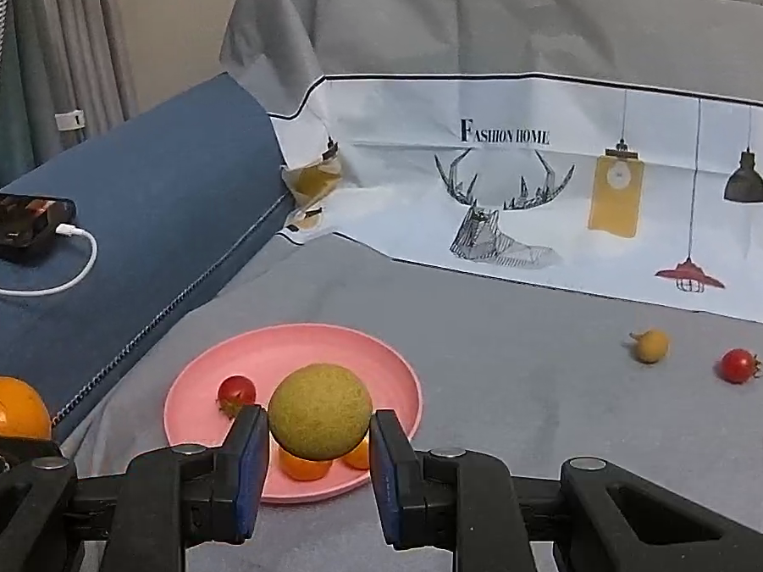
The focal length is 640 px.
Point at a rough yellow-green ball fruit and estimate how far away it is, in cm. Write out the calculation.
Position in the image: (320, 411)
Edge pixels: (298, 369), (342, 456)
Size in the image = sqrt((342 - 298)^2 + (456 - 369)^2) = 97 px
True size ≈ 2.3 cm
Depth = focal length * true size / size in the image = 640 * 2.3 / 97 = 15.2 cm
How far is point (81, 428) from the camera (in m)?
0.47
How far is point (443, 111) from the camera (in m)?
0.79
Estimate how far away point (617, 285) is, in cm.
62.0
